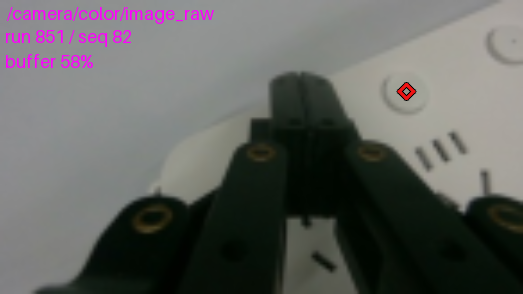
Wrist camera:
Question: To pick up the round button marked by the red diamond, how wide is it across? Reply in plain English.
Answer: The real-world width of the round button marked by the red diamond is close to 1.5 cm.

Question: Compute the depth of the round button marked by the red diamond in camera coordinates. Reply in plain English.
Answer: The camera is separated from the round button marked by the red diamond by 11.1 cm.

